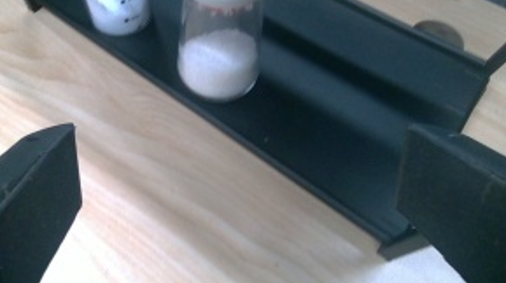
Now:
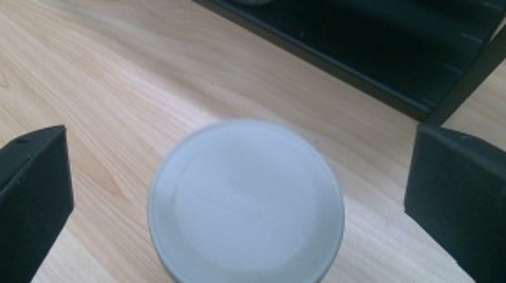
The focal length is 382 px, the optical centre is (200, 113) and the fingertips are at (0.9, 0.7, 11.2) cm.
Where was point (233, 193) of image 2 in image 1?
out of view
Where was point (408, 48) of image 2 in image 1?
[371, 159]
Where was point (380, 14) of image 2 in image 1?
[345, 116]
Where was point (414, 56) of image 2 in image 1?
[376, 170]
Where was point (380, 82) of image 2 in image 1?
[341, 202]
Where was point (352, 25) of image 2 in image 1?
[317, 129]
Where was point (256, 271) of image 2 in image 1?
out of view
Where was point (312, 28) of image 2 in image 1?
[276, 132]
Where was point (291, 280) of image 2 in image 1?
out of view
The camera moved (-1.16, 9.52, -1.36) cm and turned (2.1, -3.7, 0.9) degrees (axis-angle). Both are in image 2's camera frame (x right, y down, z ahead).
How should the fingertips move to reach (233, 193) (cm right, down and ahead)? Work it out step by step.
In image 1: out of view, so can't triangulate
Depth ≈ 11.3 cm
Right of the camera = (x - centre x) * depth / focal length = (233 - 200) * 11.3 / 382 = 1.0 cm
Down from the camera = (y - centre y) * depth / focal length = (193 - 113) * 11.3 / 382 = 2.4 cm
Offset = (right, down, depth) - fingertips = (1.0, 2.4, 11.3) - (0.9, 0.7, 11.2) = (0.1, 1.7, 0.1) cm
Between the fingers? maybe
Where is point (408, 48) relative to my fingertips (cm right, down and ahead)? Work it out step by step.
In image 1: (371, 159)
Lens distortion: small
With the camera's turn undone = (371, 159) rotated by (-2.1, 3.7, -0.9) degrees = (403, 172)
Shift in y = 172 - 48 = 124 px
Pixels from centre = 172 - 113 = 59 px
Depth = (focal length * move down - pixels from centre * move ahead) / shift = (382 * 9.52 - 59 * (-1.36)) / 124 = (3636.64 - (-80.24)) / 124 = 3716.88 / 124 = 30.0 cm
Right of the camera ≈ 16.5 cm
Down from the camera ≈ -5.2 cm
Offset = (right, down, depth) - fingertips = (16.5, -5.2, 30.0) - (0.9, 0.7, 11.2) = (15.6, -5.9, 18.8) cm
Between the fingers? no
